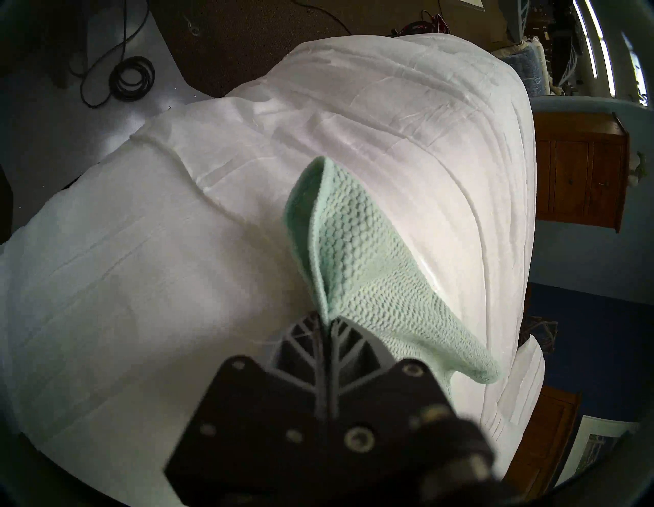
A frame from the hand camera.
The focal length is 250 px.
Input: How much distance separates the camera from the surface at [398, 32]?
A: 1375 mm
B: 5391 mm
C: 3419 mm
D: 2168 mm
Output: A
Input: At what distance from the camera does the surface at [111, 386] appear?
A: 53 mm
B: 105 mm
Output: B
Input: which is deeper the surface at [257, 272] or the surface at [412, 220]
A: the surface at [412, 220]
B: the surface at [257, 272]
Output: A
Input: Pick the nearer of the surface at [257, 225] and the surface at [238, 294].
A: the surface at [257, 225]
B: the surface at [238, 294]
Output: B
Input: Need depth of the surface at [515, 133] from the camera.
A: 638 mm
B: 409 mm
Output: B
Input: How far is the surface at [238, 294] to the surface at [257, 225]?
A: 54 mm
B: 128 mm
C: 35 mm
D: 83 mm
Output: A
